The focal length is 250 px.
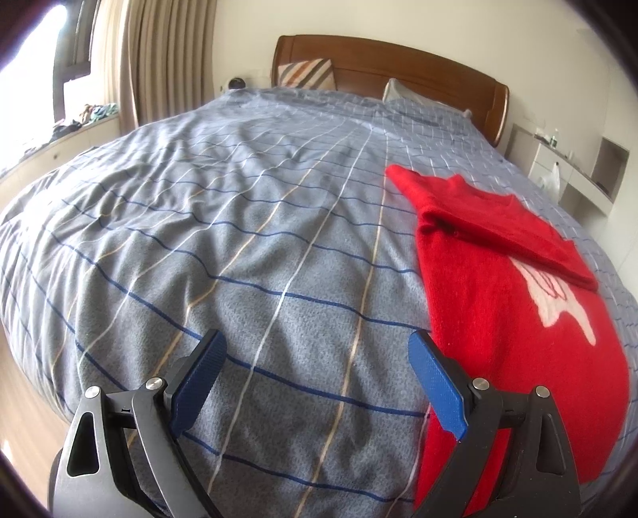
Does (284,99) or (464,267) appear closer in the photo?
(464,267)

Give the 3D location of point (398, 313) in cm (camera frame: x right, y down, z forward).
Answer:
(5.0, 3.0, 14.2)

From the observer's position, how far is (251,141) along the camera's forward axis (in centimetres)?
38.1

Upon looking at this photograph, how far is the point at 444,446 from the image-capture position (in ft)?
0.273

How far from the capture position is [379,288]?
15.7 cm

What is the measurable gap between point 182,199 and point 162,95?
189.4 centimetres

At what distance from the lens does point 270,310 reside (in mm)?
136

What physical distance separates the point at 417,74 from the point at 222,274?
185.0cm

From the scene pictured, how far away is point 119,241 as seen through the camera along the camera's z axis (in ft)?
0.496

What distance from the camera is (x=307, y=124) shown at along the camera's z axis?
0.583m

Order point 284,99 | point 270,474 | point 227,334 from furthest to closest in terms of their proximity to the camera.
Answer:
point 284,99 > point 227,334 > point 270,474

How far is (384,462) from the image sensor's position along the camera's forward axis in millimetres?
87

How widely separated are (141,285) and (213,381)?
8.2 centimetres

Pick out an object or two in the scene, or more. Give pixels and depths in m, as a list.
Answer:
- blue-grey checked bedcover (239, 238): 0.181 m
- striped pillow (307, 73): 1.324 m
- red sweater (498, 299): 0.145 m

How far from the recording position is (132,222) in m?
0.190

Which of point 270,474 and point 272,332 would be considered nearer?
point 270,474

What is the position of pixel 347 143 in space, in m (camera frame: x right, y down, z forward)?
(0.062, -0.237, 0.437)

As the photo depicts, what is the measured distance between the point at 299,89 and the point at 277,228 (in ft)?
4.212
